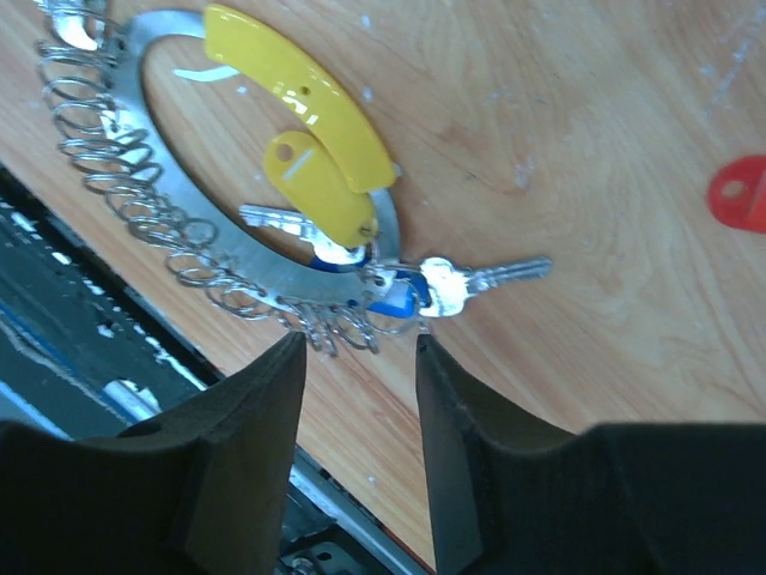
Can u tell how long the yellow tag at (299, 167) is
Roughly 5.0 centimeters
